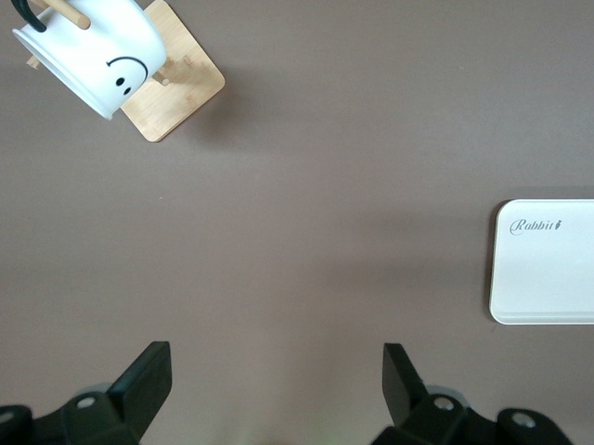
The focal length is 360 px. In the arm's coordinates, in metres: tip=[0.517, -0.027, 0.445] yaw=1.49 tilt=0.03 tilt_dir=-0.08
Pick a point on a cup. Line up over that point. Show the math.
Cup: pixel (104, 60)
Going straight down, the gripper lands at: (294, 232)
Error right in the picture ≈ -0.151 m
Error up in the picture ≈ 0.187 m
Picture right, in the arm's axes = (cos(yaw), sin(yaw)) = (cos(1.49), sin(1.49)) = (0.081, 0.997)
Picture up, in the arm's axes = (-sin(yaw), cos(yaw)) = (-0.997, 0.081)
Move = error right × picture right + error up × picture up = -0.151 × (0.081, 0.997) + 0.187 × (-0.997, 0.081) = (-0.199, -0.135) m
Goal = tip + move = (0.517, -0.027) + (-0.199, -0.135) = (0.318, -0.162) m
Length of the move = √((-0.199)² + (-0.135)²) = 0.240 m
Lined up before moving (within 0.02 m)? 0.240 ≥ 0.02, so no
